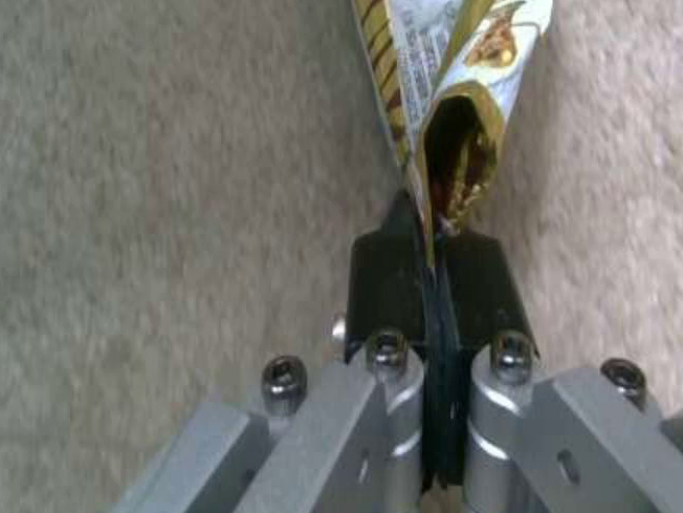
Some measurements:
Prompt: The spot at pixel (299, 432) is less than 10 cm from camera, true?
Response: yes

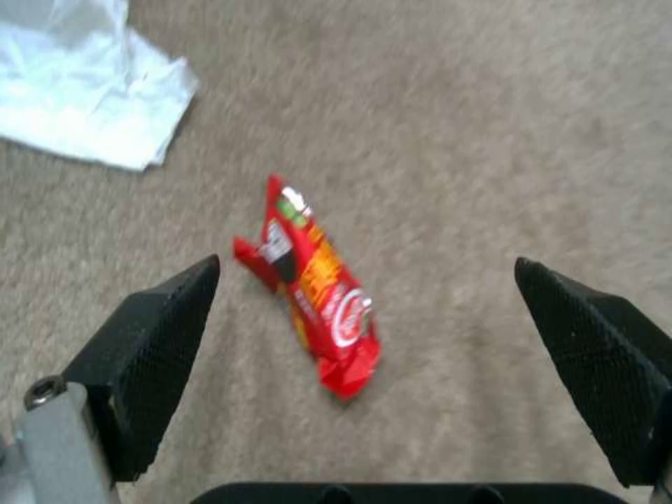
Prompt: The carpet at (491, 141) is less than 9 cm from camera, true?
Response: no

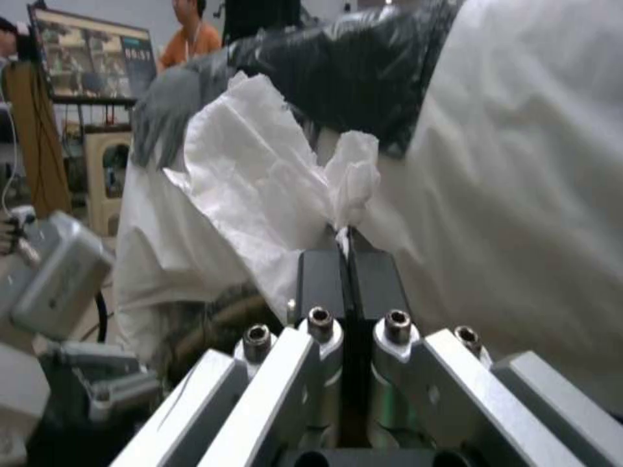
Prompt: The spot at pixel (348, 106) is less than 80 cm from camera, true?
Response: yes

